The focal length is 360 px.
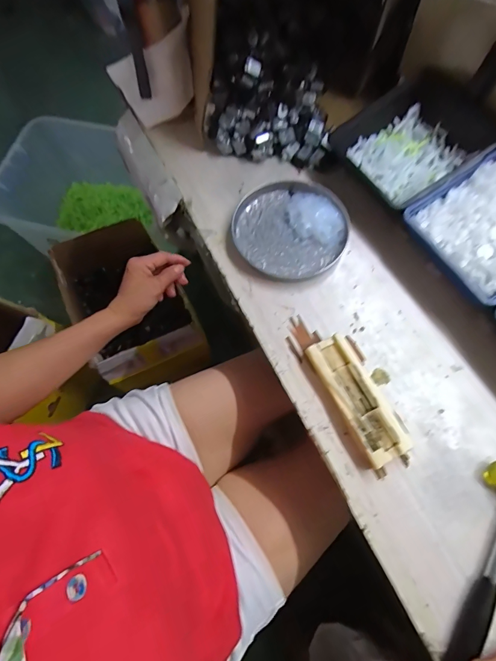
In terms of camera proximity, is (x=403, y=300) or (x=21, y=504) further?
(x=403, y=300)

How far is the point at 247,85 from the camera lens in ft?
1.69

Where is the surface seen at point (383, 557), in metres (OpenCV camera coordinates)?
(0.129, 0.216, 0.350)

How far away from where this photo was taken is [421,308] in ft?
1.44

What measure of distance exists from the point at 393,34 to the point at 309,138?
0.532 feet

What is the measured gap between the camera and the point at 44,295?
4.581 feet

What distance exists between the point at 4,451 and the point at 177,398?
268mm

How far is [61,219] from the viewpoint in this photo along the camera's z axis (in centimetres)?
129.0

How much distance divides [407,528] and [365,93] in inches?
23.15

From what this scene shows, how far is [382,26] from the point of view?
1.470 ft

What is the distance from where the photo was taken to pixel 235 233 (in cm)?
47.1

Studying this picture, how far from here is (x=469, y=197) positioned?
408mm

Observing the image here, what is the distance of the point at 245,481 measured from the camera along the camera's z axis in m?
0.51

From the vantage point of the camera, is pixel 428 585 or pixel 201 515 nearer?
pixel 428 585

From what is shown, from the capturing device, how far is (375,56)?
0.48 m

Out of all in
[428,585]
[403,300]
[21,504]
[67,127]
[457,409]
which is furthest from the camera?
[67,127]

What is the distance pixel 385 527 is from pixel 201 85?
53.8cm

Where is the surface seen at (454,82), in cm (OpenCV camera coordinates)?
(25.7, -30.9, 44.2)

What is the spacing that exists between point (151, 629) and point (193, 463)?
217 millimetres

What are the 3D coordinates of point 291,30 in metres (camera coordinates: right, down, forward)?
(0.067, -0.456, 0.540)

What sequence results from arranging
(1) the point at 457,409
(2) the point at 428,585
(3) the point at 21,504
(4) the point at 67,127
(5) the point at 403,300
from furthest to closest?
(4) the point at 67,127 → (5) the point at 403,300 → (1) the point at 457,409 → (2) the point at 428,585 → (3) the point at 21,504

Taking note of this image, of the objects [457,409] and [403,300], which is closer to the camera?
[457,409]

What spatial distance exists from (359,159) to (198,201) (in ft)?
0.75
